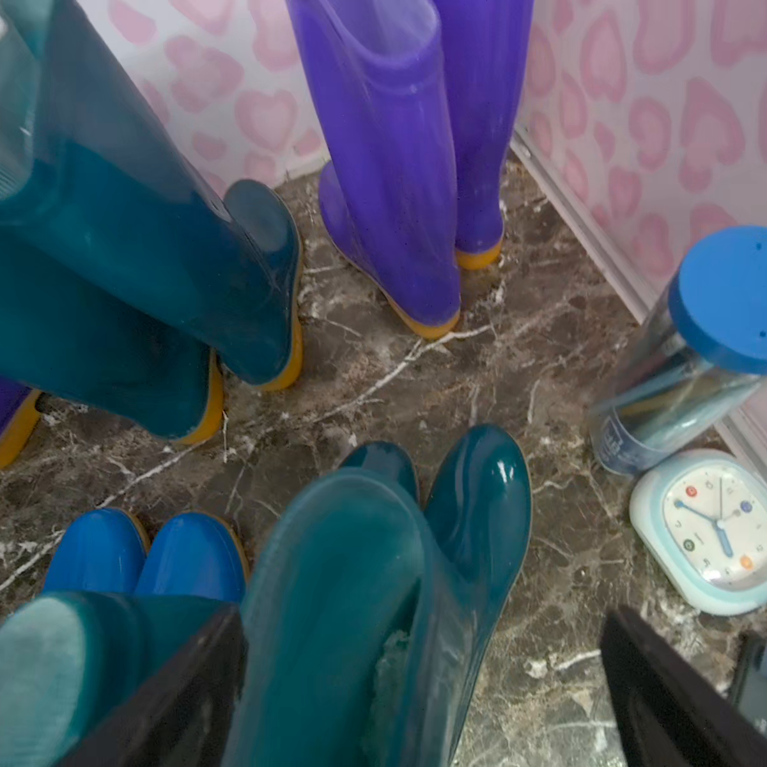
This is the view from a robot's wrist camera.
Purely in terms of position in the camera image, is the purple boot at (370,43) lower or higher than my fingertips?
higher
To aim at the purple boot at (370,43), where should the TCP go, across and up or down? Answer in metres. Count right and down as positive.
-0.023, -0.129
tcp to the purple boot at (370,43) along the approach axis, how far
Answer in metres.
0.170
